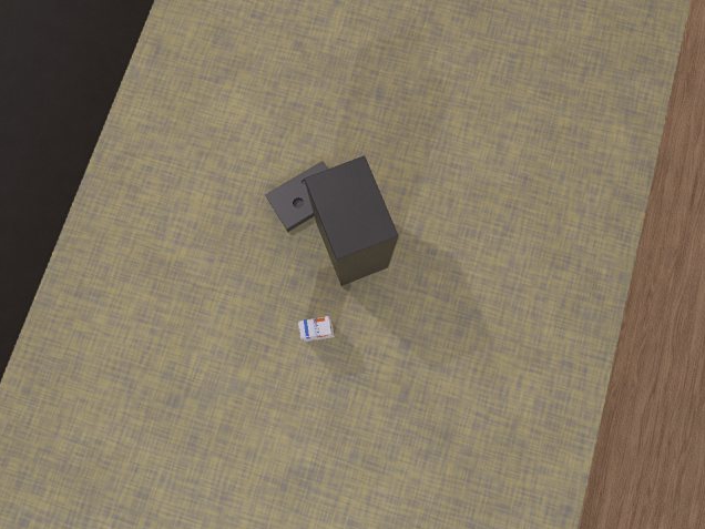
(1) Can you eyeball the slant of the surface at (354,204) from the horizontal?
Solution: About 0 degrees
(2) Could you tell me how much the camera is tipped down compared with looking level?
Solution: About 80 degrees
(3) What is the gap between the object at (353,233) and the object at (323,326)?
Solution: About 0.05 metres
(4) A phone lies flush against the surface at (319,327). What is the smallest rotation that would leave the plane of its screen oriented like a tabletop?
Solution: About 0 degrees
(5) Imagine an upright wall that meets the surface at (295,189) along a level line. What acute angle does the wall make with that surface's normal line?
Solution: About 1 degree
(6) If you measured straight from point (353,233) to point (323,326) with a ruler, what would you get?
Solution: About 0.14 metres
